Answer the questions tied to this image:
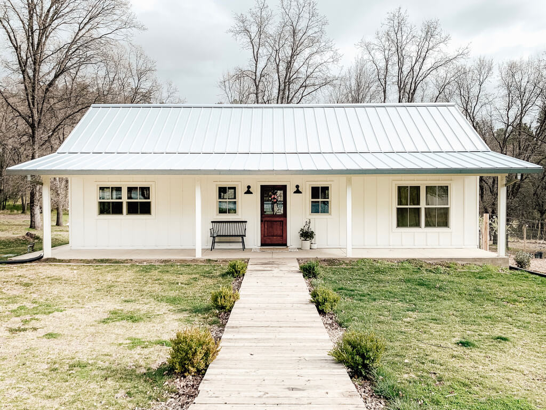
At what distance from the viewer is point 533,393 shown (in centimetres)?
315

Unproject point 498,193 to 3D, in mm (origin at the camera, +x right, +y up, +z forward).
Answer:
(6182, 314, 8938)

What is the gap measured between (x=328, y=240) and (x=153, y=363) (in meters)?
7.49

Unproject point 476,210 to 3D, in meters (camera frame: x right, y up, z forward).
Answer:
(6.38, -0.18, 10.23)

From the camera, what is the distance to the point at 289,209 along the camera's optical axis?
414 inches

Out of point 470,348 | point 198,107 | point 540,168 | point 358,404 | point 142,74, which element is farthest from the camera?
point 142,74

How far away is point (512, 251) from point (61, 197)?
2326 centimetres

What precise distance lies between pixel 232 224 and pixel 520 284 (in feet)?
24.7

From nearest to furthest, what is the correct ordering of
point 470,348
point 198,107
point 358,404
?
point 358,404, point 470,348, point 198,107

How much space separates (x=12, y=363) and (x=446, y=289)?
7.26 metres

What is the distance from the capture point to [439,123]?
449 inches

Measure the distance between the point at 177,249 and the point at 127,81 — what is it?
17876 mm

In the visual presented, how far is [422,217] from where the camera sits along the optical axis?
1029cm

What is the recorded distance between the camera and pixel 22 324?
4.90m

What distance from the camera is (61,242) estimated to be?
1302 centimetres

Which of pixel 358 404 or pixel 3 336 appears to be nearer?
pixel 358 404

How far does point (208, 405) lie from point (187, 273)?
5374mm

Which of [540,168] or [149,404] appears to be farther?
[540,168]

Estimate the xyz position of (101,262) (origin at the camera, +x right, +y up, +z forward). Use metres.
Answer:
(-4.72, -1.59, 8.97)

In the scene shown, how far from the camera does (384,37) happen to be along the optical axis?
76.3 feet

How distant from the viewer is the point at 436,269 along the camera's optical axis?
8.31 m

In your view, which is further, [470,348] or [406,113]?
[406,113]

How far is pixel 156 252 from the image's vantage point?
988 cm
